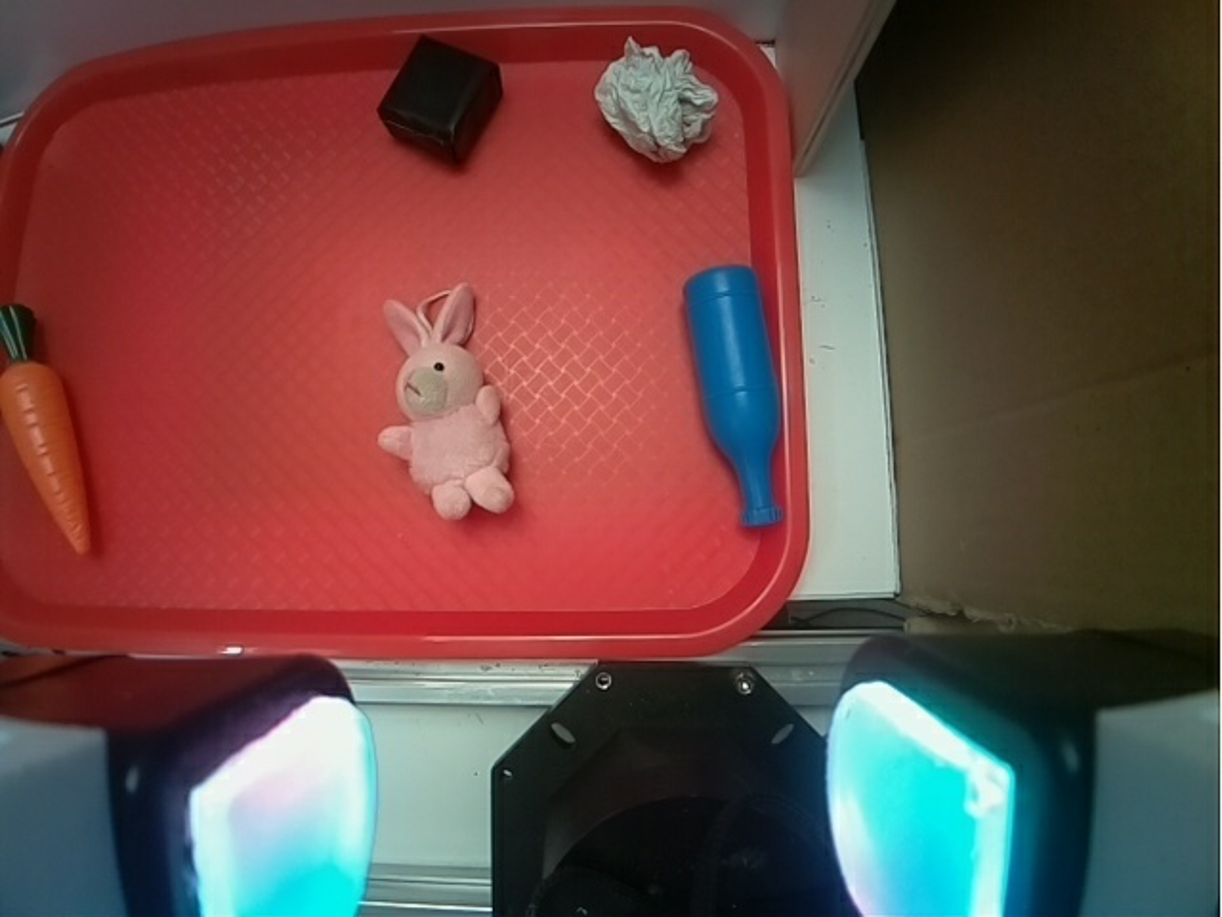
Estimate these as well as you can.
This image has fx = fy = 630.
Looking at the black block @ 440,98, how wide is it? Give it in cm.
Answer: around 4.6 centimeters
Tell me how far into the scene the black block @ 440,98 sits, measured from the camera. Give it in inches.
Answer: around 11.0 inches
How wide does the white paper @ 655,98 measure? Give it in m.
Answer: around 0.051 meters
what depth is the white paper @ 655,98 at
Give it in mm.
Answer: around 268 millimeters
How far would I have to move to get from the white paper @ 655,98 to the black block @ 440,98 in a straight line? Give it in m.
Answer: around 0.098 meters
